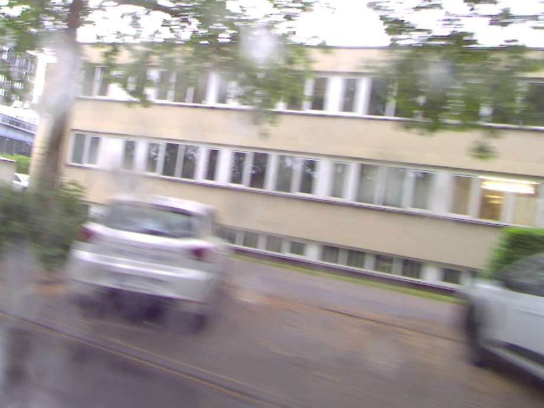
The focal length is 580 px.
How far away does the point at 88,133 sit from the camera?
934 inches

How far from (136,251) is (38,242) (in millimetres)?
3346

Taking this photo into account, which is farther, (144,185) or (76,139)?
(76,139)

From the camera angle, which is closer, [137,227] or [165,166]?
[137,227]

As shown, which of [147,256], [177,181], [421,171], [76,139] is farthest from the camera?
[76,139]

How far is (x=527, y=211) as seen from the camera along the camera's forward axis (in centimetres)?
1800

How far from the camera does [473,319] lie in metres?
7.63

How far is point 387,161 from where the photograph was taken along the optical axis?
19.4 m

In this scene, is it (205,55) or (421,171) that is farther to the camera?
(421,171)

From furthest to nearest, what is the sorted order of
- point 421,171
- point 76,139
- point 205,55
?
1. point 76,139
2. point 421,171
3. point 205,55

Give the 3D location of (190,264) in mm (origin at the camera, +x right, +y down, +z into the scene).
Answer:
(-929, 652, 6534)

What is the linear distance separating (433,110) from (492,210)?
15286mm

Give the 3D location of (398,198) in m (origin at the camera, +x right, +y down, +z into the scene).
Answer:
(4.02, -0.17, 19.43)

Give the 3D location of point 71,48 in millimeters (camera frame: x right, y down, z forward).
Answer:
(-3448, -2567, 9606)

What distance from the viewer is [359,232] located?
19.5 meters

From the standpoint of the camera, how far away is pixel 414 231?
18.9 m

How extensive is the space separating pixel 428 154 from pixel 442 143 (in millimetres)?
502

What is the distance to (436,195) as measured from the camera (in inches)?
739

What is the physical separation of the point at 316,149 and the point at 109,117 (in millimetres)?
8918

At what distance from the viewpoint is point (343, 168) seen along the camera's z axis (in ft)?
66.1

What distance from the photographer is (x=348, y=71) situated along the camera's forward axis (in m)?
19.9

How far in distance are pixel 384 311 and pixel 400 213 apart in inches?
354

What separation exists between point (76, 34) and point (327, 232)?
12.0m
